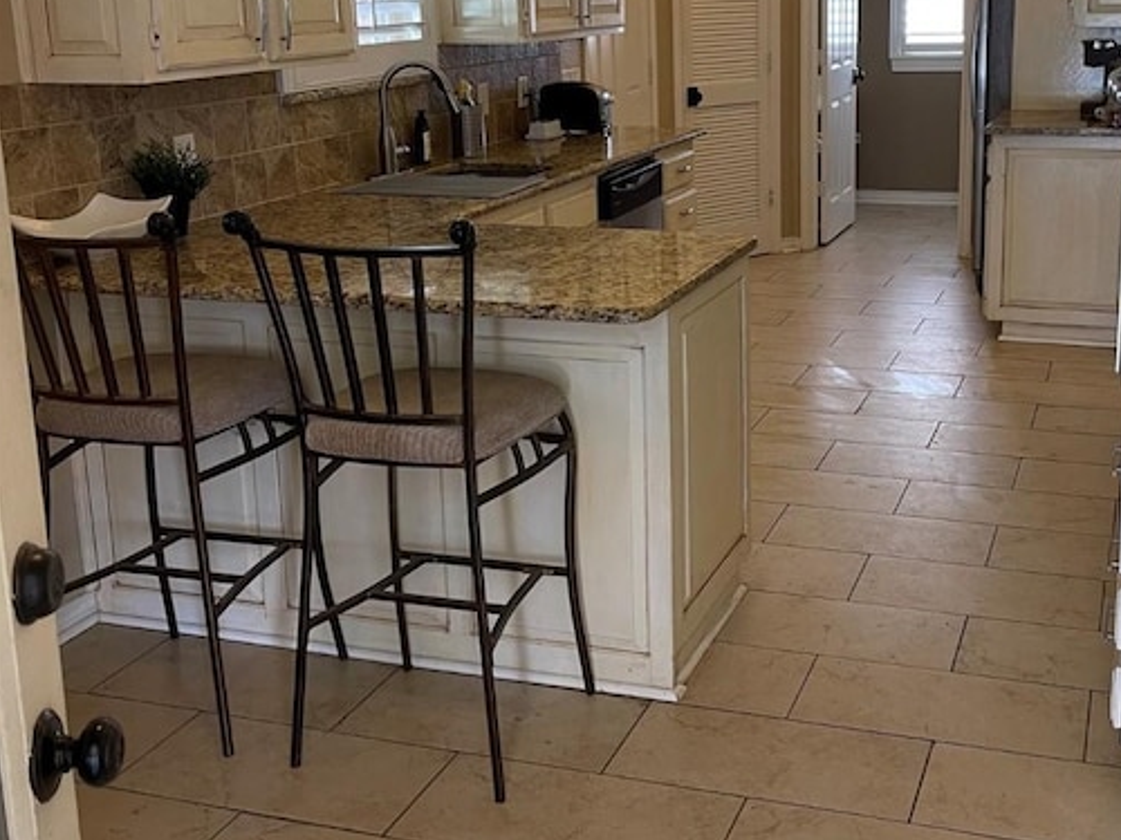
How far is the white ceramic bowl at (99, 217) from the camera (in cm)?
313.1
